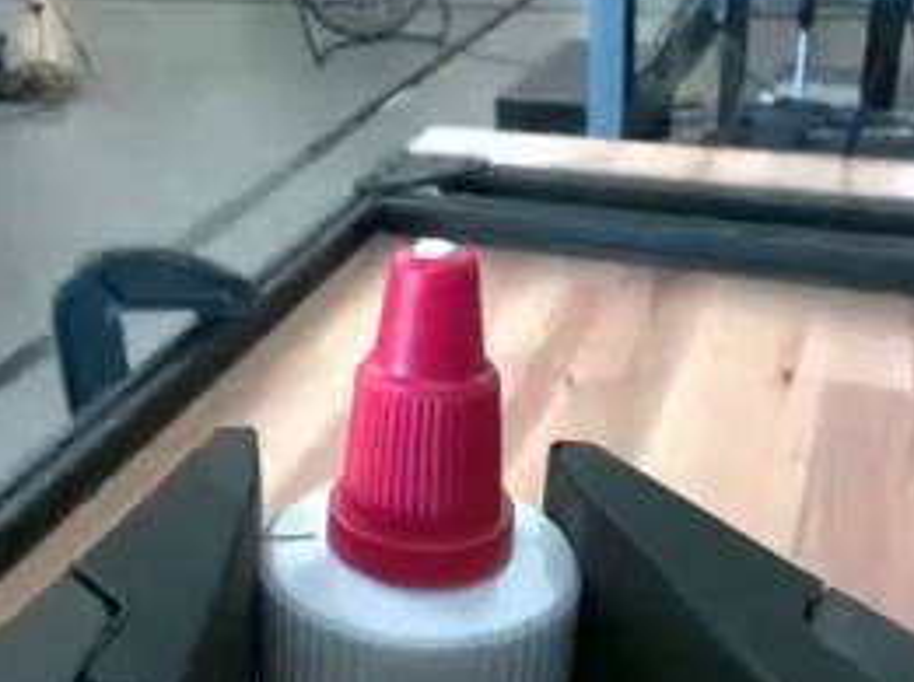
Input: What is the longest measurement of the red pointed cap? Use inches. Roughly is fine.
Output: 1 inch
Input: Is the breadth of the red pointed cap smaller than 0.91 inches?
(1) No
(2) Yes
Output: (2)
